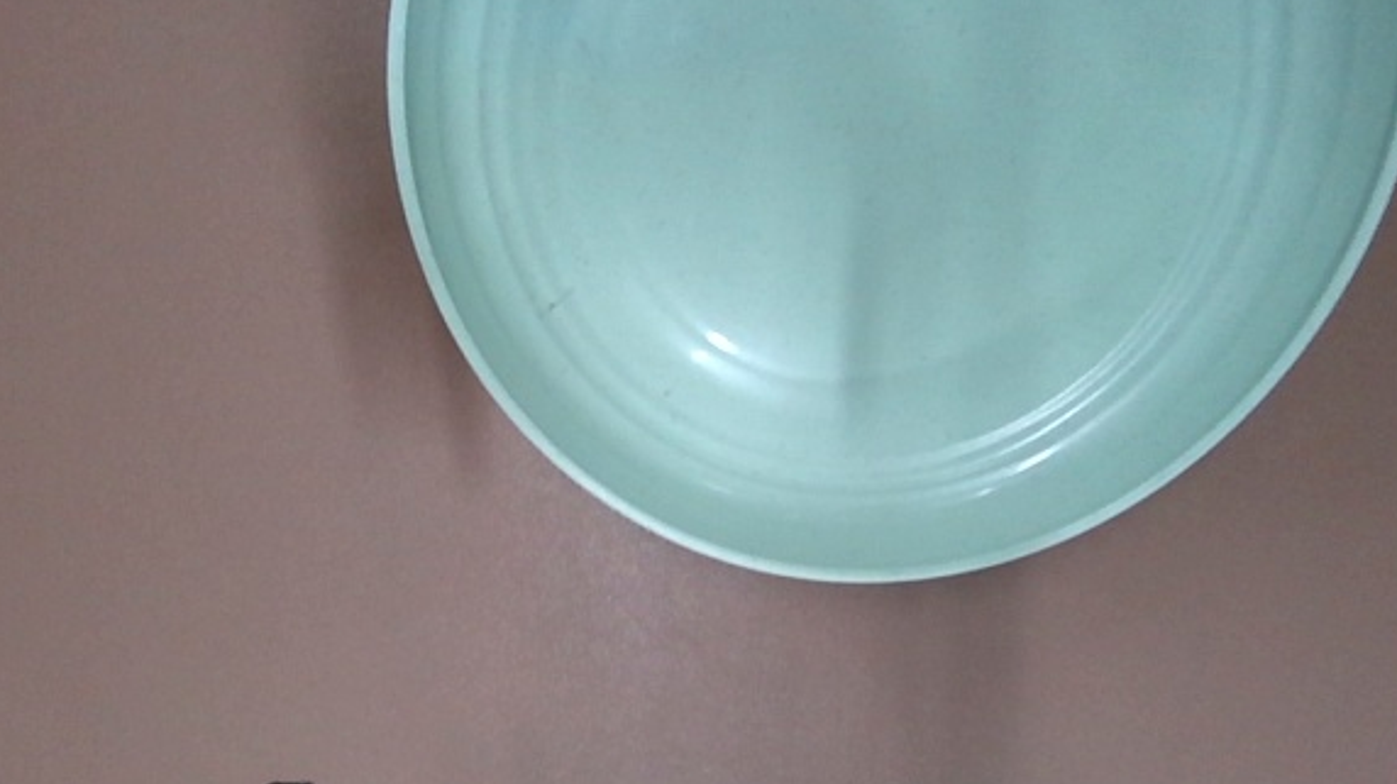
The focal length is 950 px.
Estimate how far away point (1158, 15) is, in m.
0.197
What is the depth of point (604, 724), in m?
0.267
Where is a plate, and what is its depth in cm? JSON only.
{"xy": [604, 467], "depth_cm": 21.8}
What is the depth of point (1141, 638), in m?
0.252
